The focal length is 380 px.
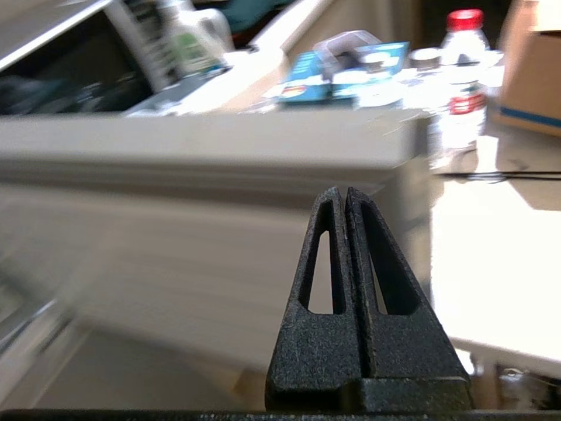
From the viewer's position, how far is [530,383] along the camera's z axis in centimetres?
37.4

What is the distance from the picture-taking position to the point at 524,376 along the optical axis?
37.9 cm

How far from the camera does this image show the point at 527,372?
0.38 meters

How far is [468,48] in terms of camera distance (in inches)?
21.80

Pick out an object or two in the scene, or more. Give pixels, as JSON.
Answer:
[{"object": "cluttered worktop", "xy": [520, 234]}, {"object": "red-capped water bottle", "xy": [462, 82]}, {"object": "open fridge door", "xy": [182, 140]}]
